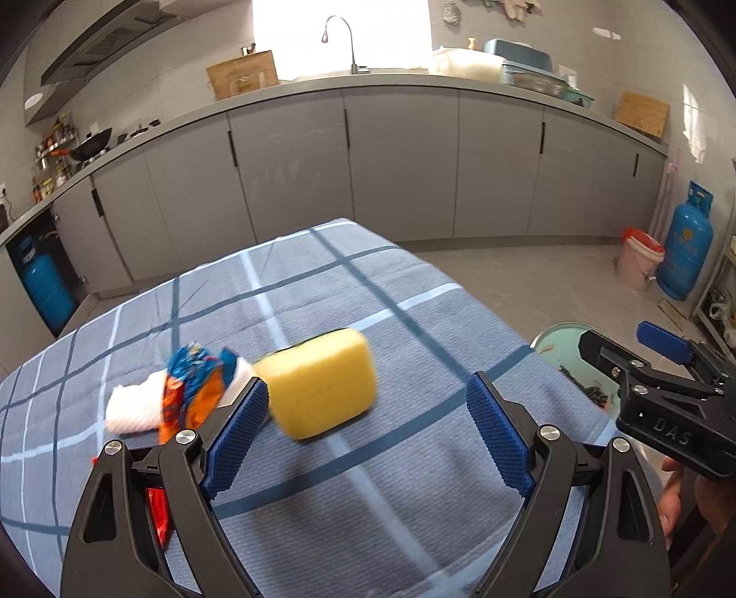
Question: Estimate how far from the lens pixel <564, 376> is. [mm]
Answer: 189

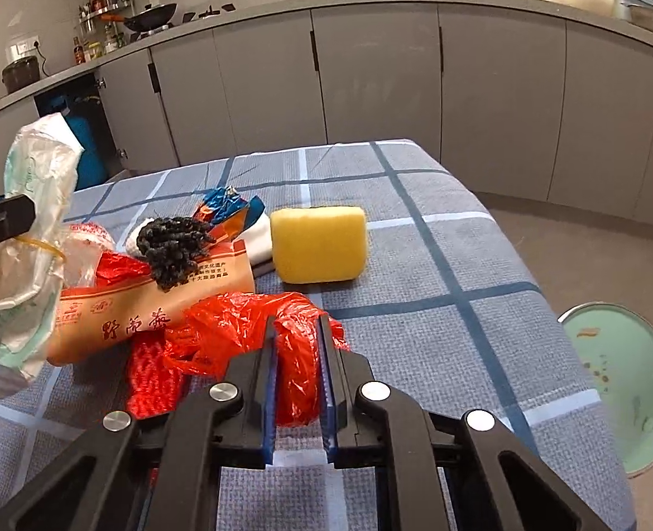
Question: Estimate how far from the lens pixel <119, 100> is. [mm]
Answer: 1420

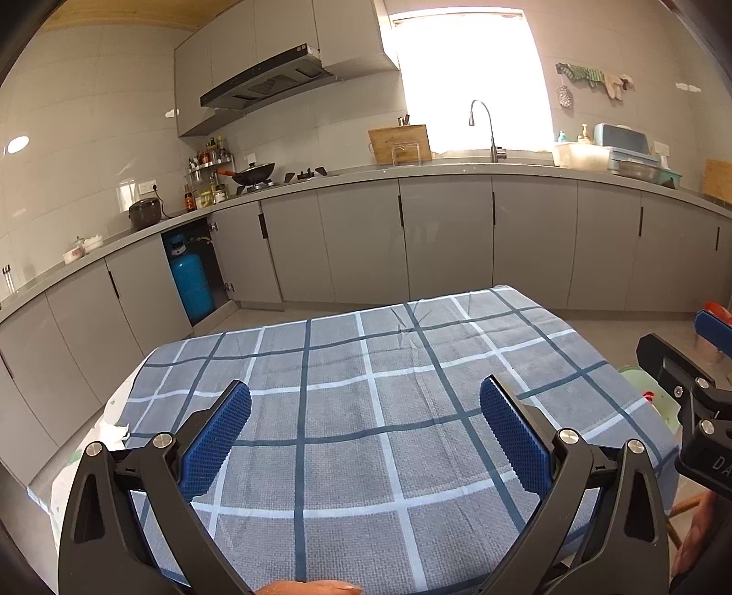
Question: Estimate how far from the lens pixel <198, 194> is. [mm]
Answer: 1866

